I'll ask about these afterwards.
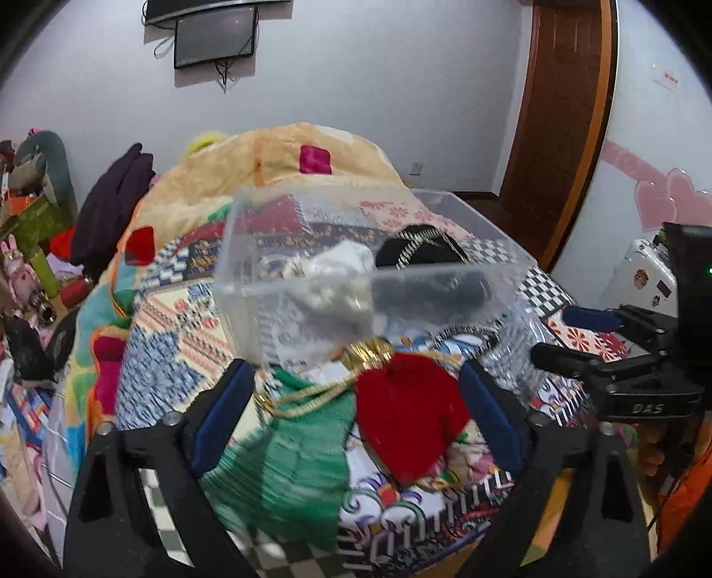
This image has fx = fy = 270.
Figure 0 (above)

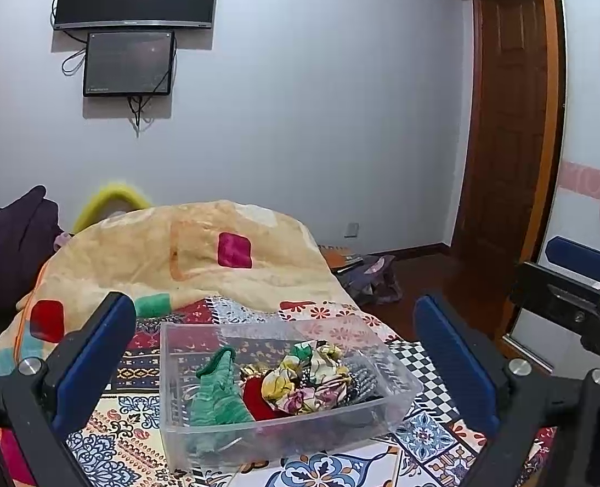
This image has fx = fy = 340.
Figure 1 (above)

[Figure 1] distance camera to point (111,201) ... 135.2 cm.
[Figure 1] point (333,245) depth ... 198.9 cm.
